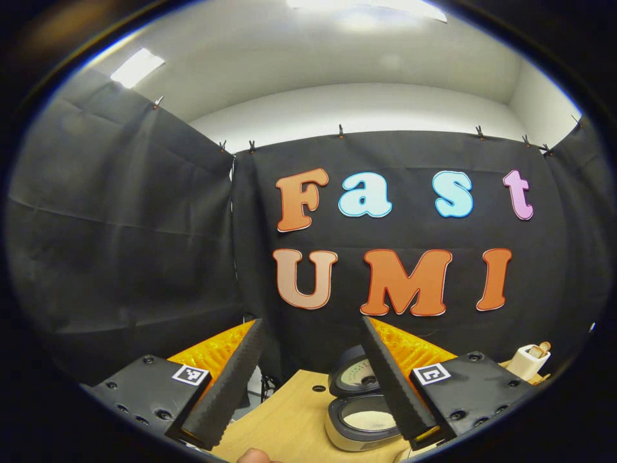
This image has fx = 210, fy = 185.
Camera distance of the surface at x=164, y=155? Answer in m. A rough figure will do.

I'd say 0.66 metres.

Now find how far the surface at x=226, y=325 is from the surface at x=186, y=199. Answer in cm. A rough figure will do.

Around 72 centimetres, point to point.

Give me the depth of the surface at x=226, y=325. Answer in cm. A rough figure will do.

Estimated at 87 centimetres.

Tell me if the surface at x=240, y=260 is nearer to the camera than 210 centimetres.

yep

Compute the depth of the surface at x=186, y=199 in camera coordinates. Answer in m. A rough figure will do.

The depth is 0.79 metres.

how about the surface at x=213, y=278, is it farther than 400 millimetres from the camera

yep

